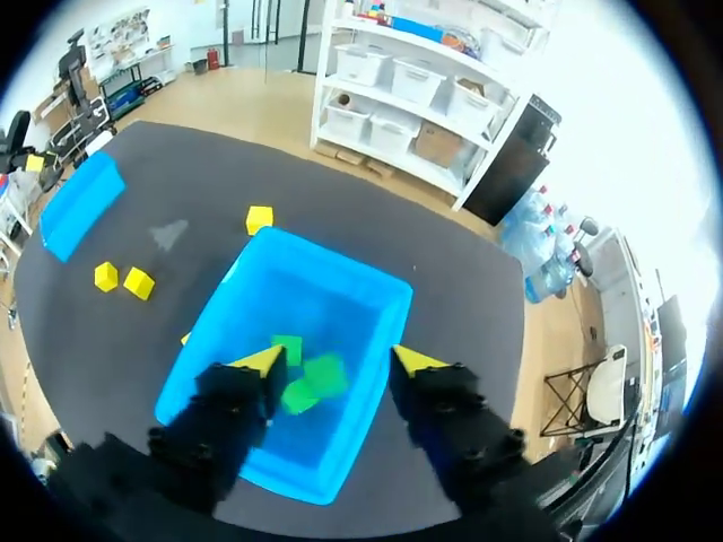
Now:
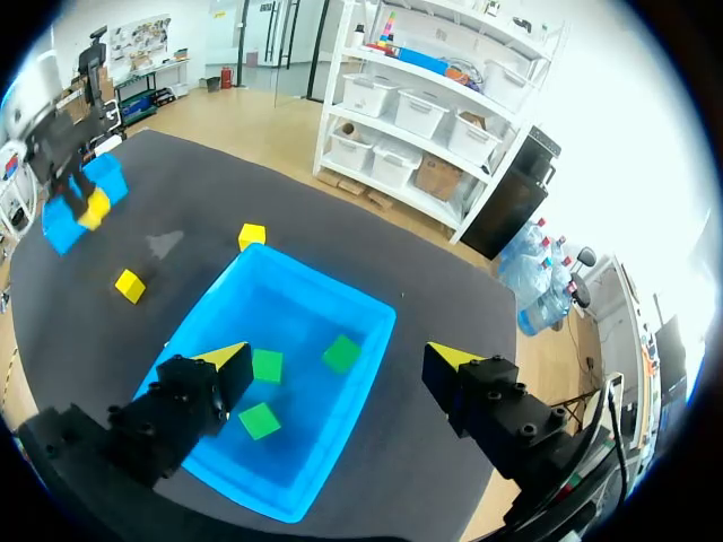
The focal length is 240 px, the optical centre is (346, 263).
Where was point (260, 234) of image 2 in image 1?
[268, 216]
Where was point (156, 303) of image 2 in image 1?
[167, 297]
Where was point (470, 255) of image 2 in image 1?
[473, 222]
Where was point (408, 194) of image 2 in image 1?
[408, 162]
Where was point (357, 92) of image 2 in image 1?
[350, 62]
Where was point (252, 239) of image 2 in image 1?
[261, 223]
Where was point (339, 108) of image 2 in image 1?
[333, 80]
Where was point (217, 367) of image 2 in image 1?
[262, 374]
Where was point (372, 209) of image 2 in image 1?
[372, 178]
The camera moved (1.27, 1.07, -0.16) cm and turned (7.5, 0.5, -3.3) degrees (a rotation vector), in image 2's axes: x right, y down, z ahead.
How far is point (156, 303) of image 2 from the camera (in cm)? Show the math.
In image 1: (167, 297)
Lens distortion: too large to triangulate
Depth ≈ 24.1 cm
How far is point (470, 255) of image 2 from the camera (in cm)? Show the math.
In image 1: (473, 222)
Lens distortion: too large to triangulate
Depth ≈ 149.3 cm
